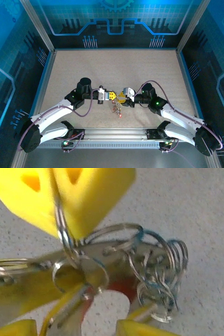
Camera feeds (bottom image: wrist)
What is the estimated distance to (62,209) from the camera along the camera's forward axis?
0.233 feet

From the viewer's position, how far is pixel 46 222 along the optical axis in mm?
75

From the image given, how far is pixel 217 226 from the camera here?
460mm

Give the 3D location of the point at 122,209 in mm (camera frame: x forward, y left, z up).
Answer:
(449, -16, 70)

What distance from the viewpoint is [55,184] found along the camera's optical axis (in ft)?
0.238

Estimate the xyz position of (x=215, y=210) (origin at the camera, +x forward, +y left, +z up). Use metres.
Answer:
(0.490, -0.175, 0.073)

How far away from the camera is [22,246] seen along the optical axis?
35.7 centimetres

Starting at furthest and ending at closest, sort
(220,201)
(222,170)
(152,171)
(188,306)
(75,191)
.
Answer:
(222,170), (152,171), (220,201), (188,306), (75,191)

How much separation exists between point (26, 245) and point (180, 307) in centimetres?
20.9

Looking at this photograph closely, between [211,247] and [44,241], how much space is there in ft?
0.793

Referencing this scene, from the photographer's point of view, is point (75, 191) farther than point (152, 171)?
No

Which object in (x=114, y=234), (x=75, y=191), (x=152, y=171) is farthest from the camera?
(x=152, y=171)

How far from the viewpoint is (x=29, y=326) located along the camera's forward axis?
0.271ft

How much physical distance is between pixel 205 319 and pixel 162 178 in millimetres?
298

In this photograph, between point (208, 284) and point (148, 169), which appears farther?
point (148, 169)

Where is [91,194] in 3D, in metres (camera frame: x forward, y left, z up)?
(0.073, 0.006, 0.016)

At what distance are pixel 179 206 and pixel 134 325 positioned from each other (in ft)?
1.374

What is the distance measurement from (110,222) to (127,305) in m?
0.145

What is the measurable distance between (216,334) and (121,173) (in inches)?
11.35

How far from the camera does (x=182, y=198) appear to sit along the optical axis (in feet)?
1.639

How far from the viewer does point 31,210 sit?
7.4 cm

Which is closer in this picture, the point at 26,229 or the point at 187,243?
the point at 26,229

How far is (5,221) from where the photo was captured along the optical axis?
382 mm
